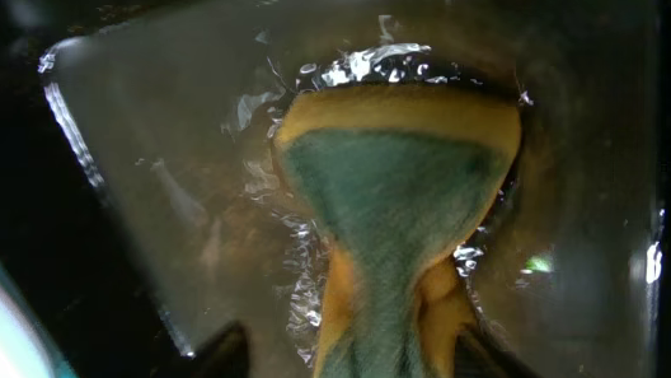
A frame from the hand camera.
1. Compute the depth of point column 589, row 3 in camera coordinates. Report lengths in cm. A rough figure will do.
9 centimeters.
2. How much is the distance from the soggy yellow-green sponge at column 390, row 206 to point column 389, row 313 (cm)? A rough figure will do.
3 centimeters.
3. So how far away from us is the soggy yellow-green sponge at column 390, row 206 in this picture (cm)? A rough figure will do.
9 centimeters.
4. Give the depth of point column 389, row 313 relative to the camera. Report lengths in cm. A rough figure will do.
10 centimeters.
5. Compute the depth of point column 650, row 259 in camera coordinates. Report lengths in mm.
107 millimeters.
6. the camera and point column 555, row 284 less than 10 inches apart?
Yes.
